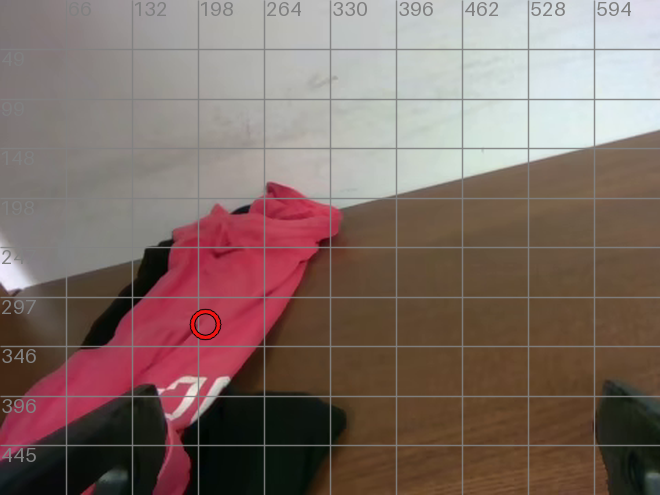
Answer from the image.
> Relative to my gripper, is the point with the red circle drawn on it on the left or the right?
left
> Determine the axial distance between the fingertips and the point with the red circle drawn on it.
0.269 m
